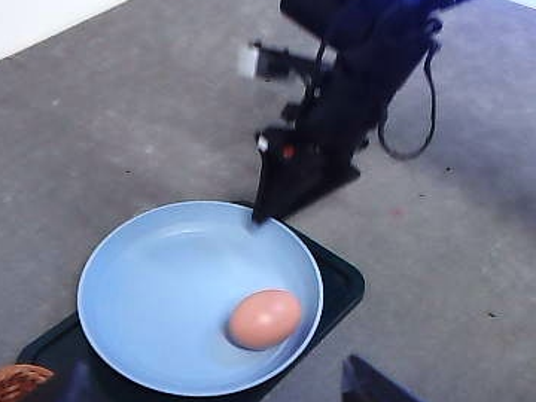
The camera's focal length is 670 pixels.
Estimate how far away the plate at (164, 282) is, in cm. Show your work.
Real span ≈ 20.4 cm
Opposite edges: (78, 298), (322, 298)
Span in the image = 322 − 78 = 244 px
Distance from the camera = focal length × real span ÷ span in the image = 670 × 20.4 ÷ 244 = 56.0 cm
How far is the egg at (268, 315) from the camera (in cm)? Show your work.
Real span ≈ 6.2 cm
Opposite edges: (232, 340), (295, 298)
Span in the image = √((295 − 232)² + (340 − 298)²) = 76 px
Distance from the camera = focal length × real span ÷ span in the image = 670 × 6.2 ÷ 76 = 54.7 cm
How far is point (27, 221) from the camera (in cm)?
67.3
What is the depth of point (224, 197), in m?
0.694
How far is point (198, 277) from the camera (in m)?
0.608
